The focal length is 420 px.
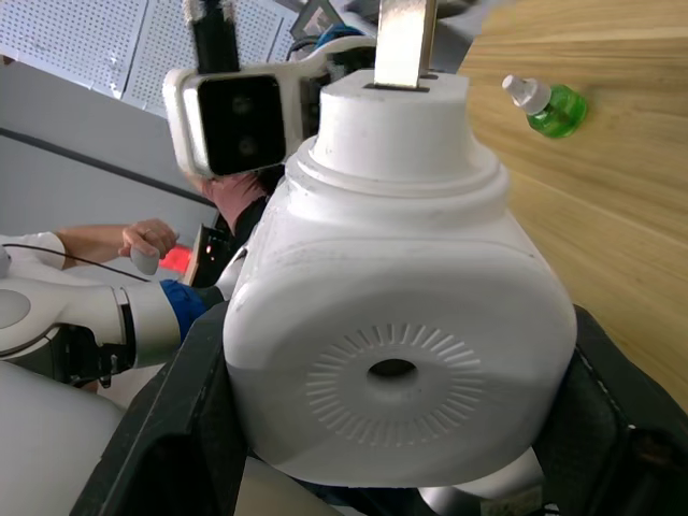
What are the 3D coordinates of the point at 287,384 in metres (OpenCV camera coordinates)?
(-0.009, 0.021, 0.069)

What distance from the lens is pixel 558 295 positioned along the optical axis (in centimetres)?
6.2

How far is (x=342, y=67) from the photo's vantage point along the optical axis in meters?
0.20

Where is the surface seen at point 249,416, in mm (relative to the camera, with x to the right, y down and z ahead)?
(-16, 28, 73)

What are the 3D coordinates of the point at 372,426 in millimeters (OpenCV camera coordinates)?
(5, 31, 76)

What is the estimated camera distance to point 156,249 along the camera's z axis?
0.82 m

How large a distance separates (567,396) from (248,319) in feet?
0.18

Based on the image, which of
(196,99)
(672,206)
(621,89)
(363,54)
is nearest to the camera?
(196,99)

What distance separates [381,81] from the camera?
7.0cm

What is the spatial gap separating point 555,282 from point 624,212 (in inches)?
12.58

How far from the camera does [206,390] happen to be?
64 millimetres

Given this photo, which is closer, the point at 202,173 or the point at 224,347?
the point at 224,347

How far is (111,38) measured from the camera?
1.25 m

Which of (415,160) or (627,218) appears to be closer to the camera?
(415,160)

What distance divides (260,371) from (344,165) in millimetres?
35

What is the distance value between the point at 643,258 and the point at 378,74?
310mm

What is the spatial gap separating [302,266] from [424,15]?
44 mm

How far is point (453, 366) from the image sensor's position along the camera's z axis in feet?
0.23

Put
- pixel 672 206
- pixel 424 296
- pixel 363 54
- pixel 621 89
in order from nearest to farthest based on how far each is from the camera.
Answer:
pixel 424 296 < pixel 363 54 < pixel 672 206 < pixel 621 89

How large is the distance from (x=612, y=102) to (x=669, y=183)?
0.338ft

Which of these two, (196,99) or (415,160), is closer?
(415,160)

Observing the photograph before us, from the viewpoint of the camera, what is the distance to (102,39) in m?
1.25

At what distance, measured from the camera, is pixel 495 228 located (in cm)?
6.4
